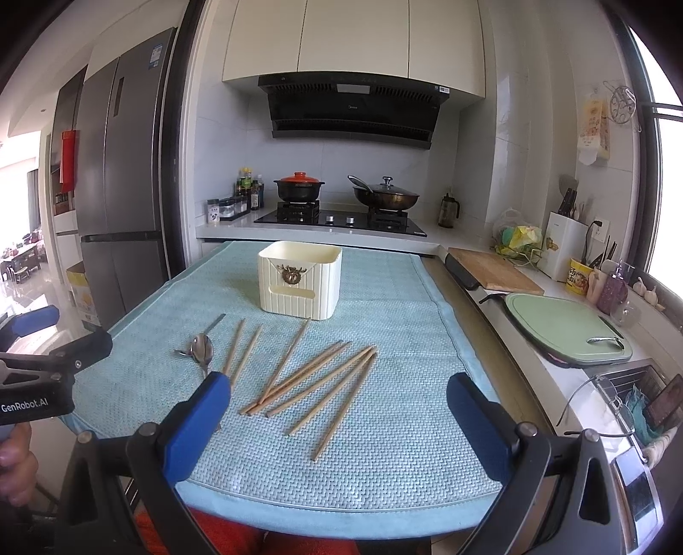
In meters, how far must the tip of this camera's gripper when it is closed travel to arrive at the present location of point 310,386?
0.273

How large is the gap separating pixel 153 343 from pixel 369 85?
1.266 metres

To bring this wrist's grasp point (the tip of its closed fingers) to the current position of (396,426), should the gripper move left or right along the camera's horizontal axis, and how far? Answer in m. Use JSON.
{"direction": "right", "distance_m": 0.078}

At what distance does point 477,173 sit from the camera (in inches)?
40.98

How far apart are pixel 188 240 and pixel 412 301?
928mm

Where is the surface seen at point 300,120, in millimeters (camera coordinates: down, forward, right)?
(-933, 1165, -196)

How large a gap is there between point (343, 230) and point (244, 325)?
653mm

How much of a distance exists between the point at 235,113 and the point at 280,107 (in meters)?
0.263

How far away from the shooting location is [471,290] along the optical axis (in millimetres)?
657

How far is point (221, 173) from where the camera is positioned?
1138mm

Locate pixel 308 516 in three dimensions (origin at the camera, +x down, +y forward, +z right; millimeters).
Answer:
(231, 201, -30)

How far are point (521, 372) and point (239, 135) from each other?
1.626m

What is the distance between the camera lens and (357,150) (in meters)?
1.344

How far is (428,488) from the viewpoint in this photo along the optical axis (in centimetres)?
22.9

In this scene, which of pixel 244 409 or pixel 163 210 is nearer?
pixel 244 409

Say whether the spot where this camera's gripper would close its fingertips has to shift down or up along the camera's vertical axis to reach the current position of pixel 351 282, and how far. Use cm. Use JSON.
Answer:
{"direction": "up", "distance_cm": 7.2}

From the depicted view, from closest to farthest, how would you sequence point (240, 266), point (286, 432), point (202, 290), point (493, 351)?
point (286, 432) < point (493, 351) < point (202, 290) < point (240, 266)

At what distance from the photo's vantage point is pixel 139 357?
373 mm

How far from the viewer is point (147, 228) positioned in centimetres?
96.0

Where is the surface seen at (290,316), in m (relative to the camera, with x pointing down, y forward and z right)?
(0.045, 0.548, -0.098)

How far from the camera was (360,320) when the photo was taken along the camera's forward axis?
0.549m

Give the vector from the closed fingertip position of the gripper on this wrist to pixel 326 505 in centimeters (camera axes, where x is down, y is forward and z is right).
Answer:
(18.8, 8.5, -1.3)

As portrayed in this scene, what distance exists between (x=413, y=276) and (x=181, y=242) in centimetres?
94.4

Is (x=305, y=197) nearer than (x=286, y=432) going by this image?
No

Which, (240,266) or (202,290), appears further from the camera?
(240,266)

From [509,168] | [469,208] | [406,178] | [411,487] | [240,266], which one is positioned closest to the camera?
[411,487]

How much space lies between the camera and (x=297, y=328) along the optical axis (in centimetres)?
50.2
